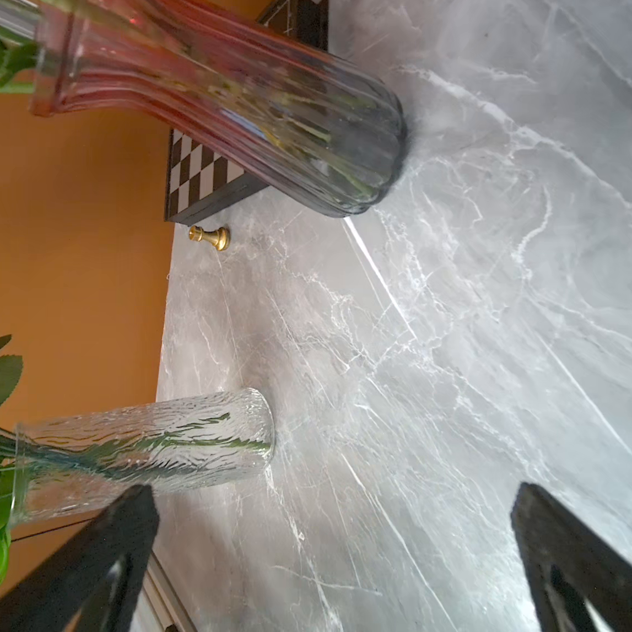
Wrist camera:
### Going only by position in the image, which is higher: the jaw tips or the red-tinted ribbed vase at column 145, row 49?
the red-tinted ribbed vase at column 145, row 49

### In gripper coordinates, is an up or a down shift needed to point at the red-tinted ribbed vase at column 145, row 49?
up

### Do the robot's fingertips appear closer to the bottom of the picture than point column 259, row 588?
no

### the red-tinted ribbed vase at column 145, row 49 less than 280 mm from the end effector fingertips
yes

